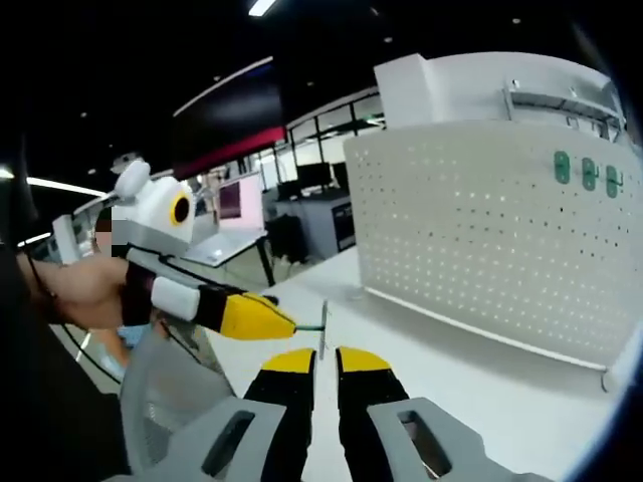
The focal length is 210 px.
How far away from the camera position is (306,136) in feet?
15.343

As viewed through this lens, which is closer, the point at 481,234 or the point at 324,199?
the point at 481,234

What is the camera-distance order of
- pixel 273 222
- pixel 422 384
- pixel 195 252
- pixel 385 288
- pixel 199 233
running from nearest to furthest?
pixel 422 384
pixel 385 288
pixel 195 252
pixel 273 222
pixel 199 233

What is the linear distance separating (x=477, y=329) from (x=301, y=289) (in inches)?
18.17

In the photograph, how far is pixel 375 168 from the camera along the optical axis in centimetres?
39.2

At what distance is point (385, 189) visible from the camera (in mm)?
393

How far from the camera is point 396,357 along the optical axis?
32.2cm

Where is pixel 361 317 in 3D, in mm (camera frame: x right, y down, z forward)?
(78, 150, 444)

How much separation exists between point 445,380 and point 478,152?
0.352 metres

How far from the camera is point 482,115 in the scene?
1.627m

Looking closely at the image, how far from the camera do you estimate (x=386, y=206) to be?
0.406m

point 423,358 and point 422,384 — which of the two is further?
point 423,358

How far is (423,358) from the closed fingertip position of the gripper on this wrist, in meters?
0.271

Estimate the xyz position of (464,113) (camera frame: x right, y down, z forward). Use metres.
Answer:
(1.700, -1.652, 1.793)

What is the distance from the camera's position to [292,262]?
2849 mm

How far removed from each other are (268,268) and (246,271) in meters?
1.944

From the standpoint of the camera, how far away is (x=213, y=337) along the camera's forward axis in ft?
1.402

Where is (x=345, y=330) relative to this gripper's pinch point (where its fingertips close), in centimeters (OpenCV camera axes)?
(2.9, 11.3, 28.6)

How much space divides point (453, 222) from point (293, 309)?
1.326ft

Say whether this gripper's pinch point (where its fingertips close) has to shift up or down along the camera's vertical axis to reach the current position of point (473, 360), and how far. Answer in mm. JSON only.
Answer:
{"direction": "down", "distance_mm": 136}

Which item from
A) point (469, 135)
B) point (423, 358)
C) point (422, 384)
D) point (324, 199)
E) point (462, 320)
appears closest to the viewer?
point (469, 135)

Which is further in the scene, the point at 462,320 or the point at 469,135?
the point at 462,320

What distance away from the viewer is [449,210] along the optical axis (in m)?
0.304

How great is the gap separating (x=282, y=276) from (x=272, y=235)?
0.658m

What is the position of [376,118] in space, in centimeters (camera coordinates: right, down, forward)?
(93.0, -238.4, 330.5)

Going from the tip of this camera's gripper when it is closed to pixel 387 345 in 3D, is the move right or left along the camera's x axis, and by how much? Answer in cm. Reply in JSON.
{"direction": "right", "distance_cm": 10.3}

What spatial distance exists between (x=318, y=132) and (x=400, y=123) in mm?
2553
